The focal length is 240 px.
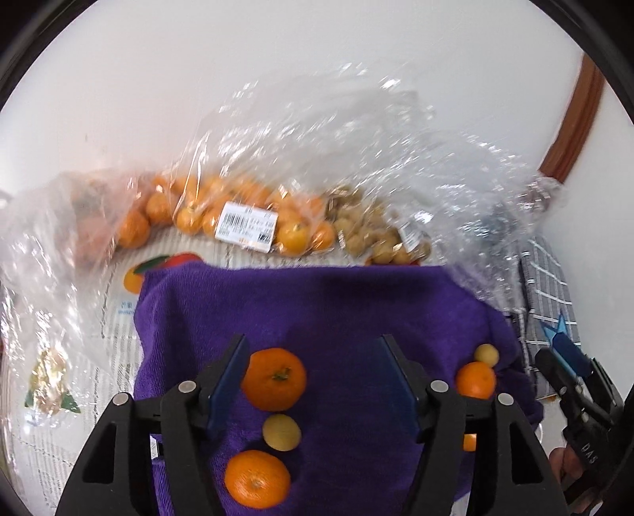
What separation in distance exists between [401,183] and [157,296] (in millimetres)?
253

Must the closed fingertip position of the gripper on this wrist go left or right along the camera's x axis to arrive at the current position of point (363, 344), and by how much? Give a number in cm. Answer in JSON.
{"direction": "right", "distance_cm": 4.2}

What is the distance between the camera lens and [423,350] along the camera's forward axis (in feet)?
0.662

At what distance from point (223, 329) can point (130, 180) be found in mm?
190

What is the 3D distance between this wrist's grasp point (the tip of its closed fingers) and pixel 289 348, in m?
0.058

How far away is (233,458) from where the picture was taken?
0.110m

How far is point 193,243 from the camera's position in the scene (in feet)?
0.751

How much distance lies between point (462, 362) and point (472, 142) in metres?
0.222

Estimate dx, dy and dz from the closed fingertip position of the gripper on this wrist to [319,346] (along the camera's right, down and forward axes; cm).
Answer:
(0.5, 2.2, 5.7)

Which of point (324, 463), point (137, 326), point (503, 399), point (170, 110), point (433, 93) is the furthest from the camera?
point (433, 93)

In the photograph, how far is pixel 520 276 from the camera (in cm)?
26.1

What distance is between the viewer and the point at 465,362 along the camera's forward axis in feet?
0.667

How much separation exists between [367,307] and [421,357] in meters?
0.070

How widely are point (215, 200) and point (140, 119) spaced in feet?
0.538

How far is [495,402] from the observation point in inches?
2.31

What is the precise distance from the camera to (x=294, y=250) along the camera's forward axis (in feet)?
0.749

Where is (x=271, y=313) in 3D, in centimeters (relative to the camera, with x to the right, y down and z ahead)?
(-3.3, 3.0, 18.8)

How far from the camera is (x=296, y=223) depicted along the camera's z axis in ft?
0.749

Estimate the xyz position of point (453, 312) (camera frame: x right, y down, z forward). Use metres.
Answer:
(0.155, 0.040, 0.235)

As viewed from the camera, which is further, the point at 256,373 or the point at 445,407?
the point at 256,373

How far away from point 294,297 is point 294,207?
93mm

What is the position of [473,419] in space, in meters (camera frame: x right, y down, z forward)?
(0.053, 0.048, 0.057)

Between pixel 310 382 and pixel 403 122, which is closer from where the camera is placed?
pixel 310 382

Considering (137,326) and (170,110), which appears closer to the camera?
(137,326)

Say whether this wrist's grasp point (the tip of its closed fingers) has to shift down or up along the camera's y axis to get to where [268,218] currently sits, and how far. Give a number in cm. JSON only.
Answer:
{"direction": "up", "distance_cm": 8.9}

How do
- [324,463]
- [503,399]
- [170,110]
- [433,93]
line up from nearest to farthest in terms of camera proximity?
[503,399] < [324,463] < [170,110] < [433,93]

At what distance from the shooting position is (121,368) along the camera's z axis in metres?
0.138
